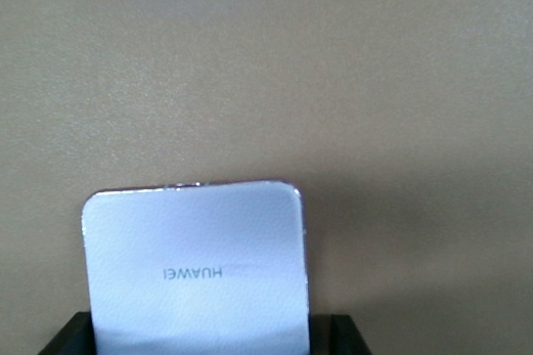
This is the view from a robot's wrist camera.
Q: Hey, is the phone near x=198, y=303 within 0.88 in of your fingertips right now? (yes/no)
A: no
